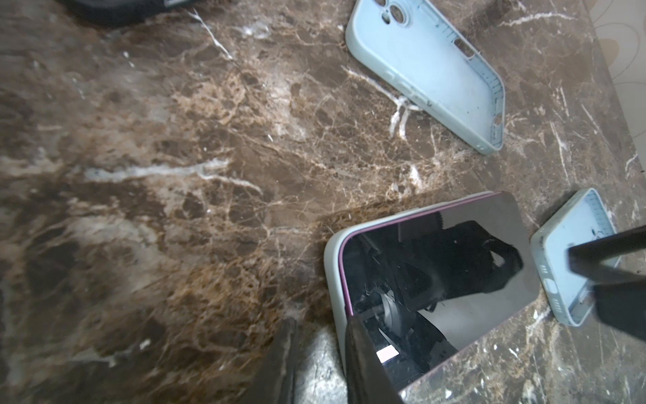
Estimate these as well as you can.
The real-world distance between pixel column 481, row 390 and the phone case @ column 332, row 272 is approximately 131 mm.
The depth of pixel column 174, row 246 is 87 mm.
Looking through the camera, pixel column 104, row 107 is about 85 mm away.
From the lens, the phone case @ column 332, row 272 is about 101 mm away.
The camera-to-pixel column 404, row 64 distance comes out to 158 mm.
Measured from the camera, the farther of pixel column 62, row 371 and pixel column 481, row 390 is pixel column 481, row 390.
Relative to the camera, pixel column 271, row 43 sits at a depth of 120 mm.
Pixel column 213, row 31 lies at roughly 108 mm from the camera.
